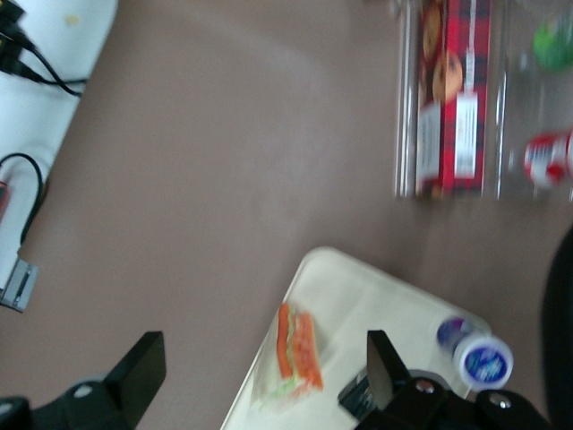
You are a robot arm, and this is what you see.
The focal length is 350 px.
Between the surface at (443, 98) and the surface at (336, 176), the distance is 6in.
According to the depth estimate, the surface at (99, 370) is 19in from the camera.
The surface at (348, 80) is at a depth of 18in.
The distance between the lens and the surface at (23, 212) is 19in.
